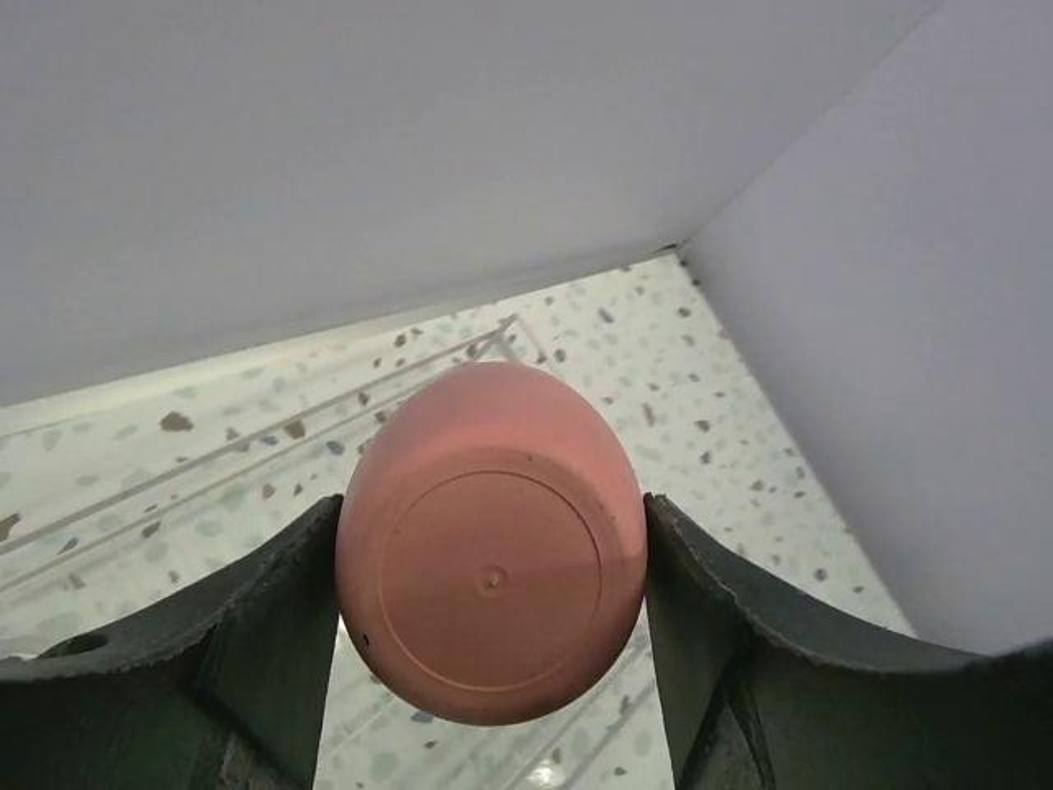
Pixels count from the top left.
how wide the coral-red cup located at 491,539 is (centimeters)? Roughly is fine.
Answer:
5
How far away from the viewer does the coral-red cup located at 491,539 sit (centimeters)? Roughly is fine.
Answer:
11
